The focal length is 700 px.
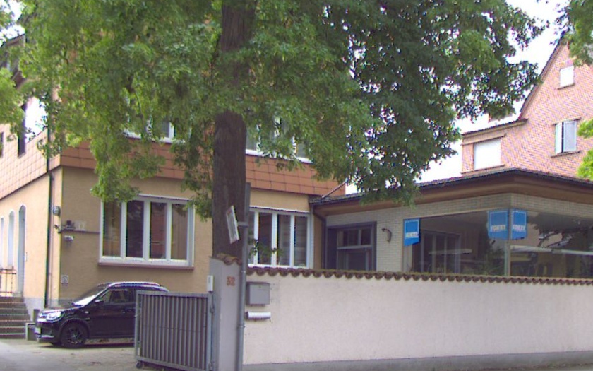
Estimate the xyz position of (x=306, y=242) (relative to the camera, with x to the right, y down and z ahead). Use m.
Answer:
(0.29, 1.79, 22.81)

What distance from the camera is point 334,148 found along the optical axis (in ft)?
29.8

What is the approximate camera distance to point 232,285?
1047cm

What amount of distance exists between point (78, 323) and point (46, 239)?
3.56 meters

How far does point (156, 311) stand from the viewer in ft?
38.0

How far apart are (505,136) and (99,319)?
83.2ft

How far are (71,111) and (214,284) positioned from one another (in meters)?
3.95

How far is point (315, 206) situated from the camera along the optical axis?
907 inches

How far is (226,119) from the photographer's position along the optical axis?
12062 millimetres

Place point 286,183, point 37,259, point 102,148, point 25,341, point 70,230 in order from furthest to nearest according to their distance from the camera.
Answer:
1. point 286,183
2. point 37,259
3. point 70,230
4. point 25,341
5. point 102,148

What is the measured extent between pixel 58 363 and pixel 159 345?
188 centimetres

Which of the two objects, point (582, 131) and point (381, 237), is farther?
point (582, 131)

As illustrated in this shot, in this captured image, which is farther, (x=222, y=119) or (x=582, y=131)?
(x=582, y=131)

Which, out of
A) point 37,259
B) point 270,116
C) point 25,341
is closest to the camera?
point 270,116

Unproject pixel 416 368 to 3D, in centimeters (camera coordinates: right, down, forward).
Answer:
(216, 316, 1237)

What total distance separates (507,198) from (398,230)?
3.54 m

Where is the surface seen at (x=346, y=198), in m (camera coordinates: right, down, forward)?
(1.51, 0.39, 21.52)

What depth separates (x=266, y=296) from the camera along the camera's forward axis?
10.9 metres

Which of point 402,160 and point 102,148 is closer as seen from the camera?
point 402,160

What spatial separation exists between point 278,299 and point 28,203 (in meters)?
12.7

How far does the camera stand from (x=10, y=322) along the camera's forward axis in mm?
19503

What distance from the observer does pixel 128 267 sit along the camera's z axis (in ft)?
62.8

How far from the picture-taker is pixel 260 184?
862 inches
